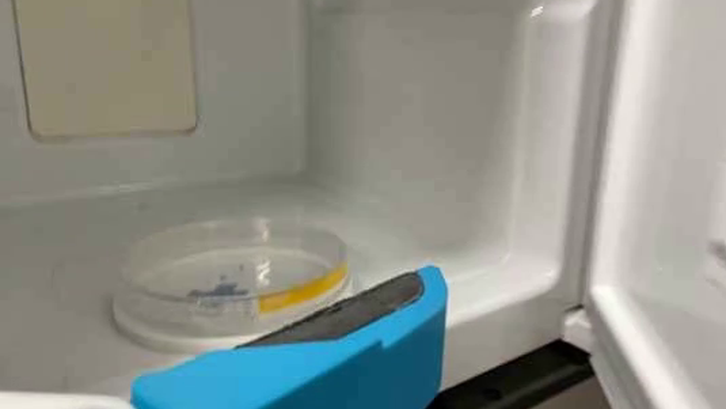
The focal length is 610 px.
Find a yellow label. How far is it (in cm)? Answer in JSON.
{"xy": [312, 290], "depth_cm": 24.0}
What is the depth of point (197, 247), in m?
0.296
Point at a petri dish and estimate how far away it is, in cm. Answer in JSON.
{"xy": [209, 284], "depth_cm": 26.9}
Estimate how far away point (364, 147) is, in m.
0.433
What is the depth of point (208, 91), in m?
0.448
